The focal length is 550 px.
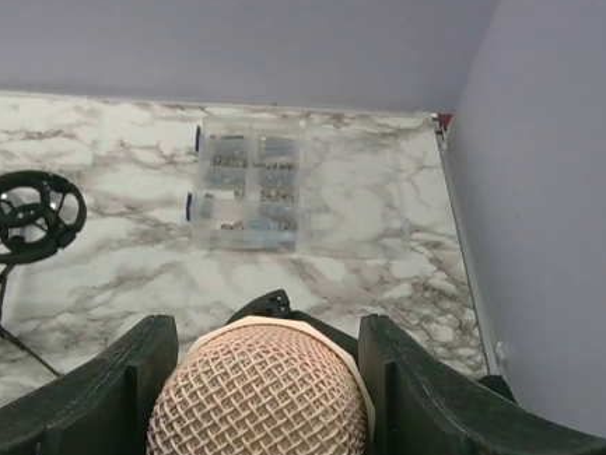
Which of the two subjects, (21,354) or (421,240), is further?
(421,240)

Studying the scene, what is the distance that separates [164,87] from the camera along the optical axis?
2.693 ft

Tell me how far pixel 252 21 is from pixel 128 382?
70.6cm

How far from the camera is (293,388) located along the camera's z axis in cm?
10.5

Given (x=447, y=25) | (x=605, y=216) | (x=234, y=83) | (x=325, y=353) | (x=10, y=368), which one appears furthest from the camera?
(x=234, y=83)

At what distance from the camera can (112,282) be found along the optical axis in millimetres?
636

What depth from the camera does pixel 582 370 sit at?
1.710 ft

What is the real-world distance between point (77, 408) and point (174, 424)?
25 mm

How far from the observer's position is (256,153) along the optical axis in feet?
2.535

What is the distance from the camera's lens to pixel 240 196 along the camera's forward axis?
72.5 centimetres

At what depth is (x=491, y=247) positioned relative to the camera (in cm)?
71.8

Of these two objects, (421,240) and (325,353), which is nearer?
(325,353)

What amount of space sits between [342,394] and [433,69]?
77.3cm

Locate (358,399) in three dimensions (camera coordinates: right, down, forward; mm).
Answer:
(12, 36, 114)

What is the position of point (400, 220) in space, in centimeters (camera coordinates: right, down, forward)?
(13.0, -0.9, 73.6)

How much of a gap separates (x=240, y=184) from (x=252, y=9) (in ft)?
0.744

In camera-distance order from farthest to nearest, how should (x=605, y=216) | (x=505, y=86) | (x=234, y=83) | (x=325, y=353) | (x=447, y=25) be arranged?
1. (x=234, y=83)
2. (x=447, y=25)
3. (x=505, y=86)
4. (x=605, y=216)
5. (x=325, y=353)

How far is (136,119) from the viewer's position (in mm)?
798

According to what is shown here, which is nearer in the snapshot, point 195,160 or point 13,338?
point 13,338

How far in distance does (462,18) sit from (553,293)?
0.391 metres

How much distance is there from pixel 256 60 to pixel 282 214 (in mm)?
235

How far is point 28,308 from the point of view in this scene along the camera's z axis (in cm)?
60.4

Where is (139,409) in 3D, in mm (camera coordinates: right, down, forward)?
(-33, 36, 107)
